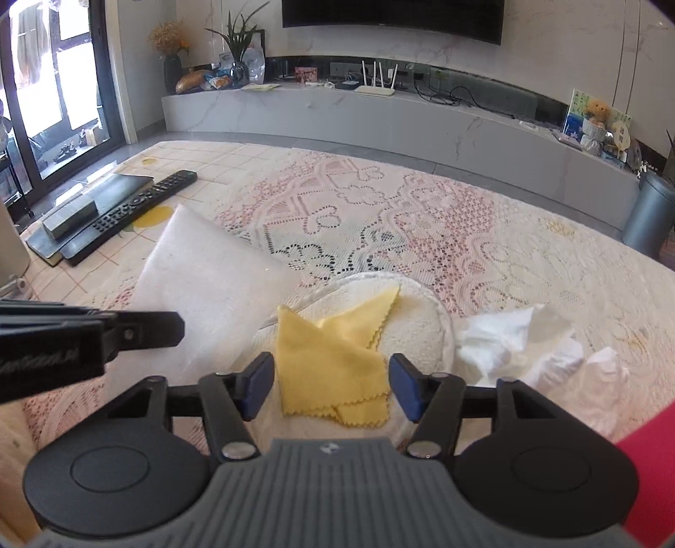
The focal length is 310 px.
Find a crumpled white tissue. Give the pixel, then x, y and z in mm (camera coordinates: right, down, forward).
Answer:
(519,342), at (88, 28, 130)

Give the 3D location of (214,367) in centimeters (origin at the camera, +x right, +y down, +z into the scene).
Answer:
(-6.2, 4.3, 15.3)

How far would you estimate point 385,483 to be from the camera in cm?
4.9

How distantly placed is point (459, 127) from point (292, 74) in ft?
3.624

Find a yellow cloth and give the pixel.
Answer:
(333, 367)

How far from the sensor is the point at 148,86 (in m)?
1.802

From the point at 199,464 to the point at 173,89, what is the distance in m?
2.621

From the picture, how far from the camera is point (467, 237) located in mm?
303

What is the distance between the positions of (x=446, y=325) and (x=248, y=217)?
241mm

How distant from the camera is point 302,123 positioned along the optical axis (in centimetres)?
161.2

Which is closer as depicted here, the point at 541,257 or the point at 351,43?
the point at 541,257

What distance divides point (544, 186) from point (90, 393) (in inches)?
67.15

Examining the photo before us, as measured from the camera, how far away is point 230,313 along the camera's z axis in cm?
16.0

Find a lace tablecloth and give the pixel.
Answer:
(379, 211)

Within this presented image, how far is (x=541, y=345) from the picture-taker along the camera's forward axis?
0.413 feet

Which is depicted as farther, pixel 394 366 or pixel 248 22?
pixel 248 22

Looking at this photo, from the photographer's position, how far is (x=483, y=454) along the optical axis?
0.052 metres

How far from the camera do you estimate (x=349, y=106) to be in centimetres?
144.3

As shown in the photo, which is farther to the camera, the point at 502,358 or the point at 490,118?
the point at 490,118

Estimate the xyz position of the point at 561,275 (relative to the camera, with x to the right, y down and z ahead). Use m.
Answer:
(0.236, -0.008, 0.267)
